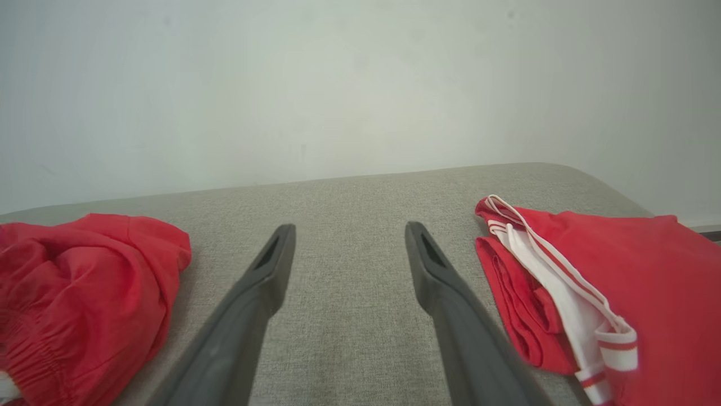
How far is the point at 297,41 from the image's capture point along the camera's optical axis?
1.514 feet

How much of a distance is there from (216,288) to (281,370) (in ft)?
0.312

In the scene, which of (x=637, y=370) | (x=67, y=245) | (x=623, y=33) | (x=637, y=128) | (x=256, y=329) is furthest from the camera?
(x=637, y=128)

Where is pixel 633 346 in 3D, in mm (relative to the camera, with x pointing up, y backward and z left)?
(-68, -121, -128)

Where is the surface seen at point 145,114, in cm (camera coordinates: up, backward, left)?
(16.6, -51.7, 40.9)

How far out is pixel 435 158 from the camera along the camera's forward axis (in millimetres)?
561

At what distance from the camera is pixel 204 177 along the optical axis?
58.1 centimetres

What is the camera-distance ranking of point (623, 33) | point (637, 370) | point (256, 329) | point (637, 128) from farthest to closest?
1. point (637, 128)
2. point (623, 33)
3. point (637, 370)
4. point (256, 329)

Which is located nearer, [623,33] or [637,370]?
[637,370]

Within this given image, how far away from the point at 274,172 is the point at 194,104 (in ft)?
0.627

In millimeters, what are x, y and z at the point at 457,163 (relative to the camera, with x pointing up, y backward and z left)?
(76, -565, -200)

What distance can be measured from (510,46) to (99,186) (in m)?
0.870

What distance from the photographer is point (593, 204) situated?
30.4cm

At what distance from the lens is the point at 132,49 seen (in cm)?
46.5

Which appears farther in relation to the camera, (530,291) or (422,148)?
(422,148)

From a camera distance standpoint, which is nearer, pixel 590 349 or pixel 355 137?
pixel 590 349

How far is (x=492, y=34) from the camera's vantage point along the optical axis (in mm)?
452

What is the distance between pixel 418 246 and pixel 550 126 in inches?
22.69

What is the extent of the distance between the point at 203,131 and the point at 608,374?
0.628 meters

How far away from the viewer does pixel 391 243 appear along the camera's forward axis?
25.9 centimetres

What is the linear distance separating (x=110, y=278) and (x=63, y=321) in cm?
3.3

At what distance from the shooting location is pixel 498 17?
0.439 m

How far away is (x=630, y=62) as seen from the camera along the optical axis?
46.2cm
